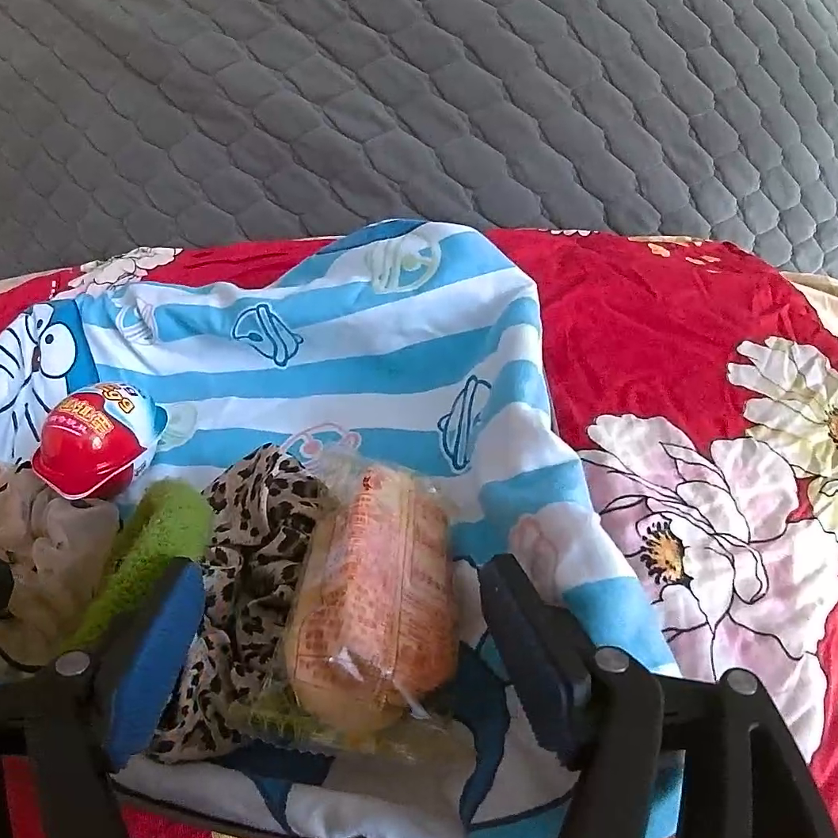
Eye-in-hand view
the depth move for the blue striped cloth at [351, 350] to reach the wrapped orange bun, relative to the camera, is closer
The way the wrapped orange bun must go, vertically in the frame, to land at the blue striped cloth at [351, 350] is up.
